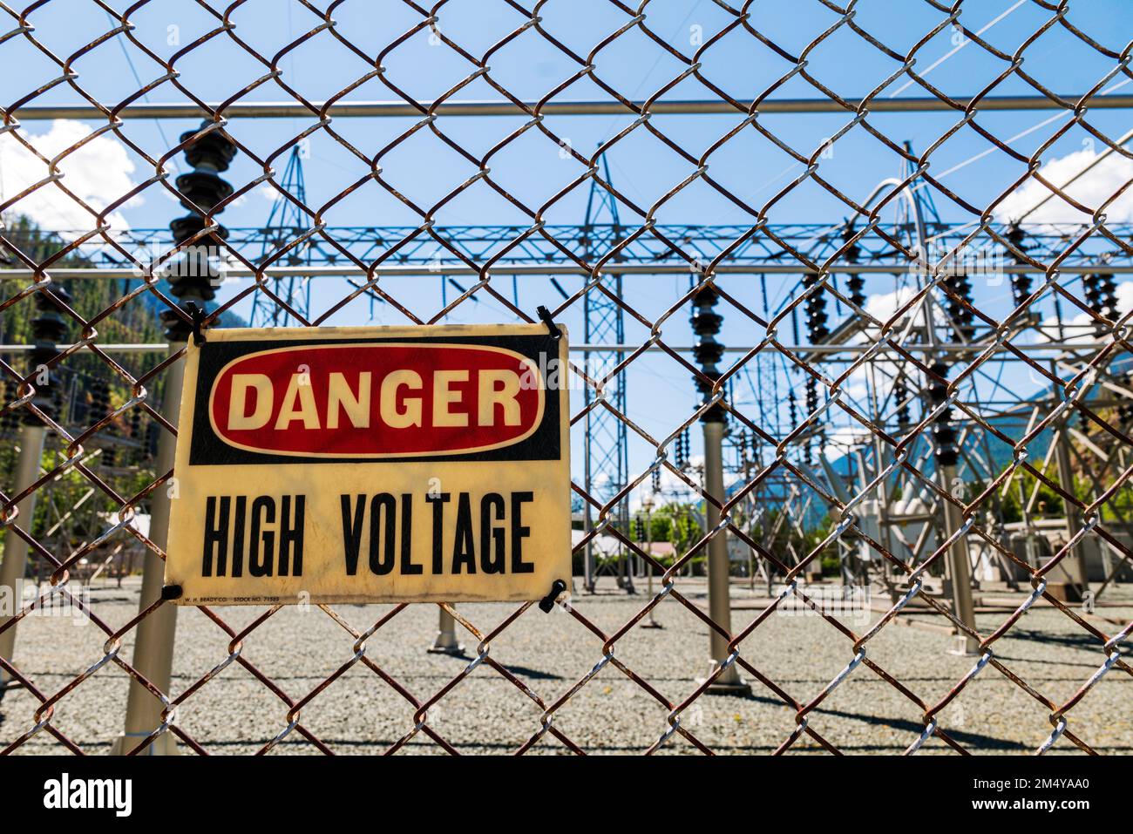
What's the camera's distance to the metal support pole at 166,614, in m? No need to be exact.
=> 3.6 m
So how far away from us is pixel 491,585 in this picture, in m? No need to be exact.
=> 2.5 m
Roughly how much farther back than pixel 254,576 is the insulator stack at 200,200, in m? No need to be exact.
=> 1.1 m
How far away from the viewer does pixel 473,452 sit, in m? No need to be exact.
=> 2.5 m
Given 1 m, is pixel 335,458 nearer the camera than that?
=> no
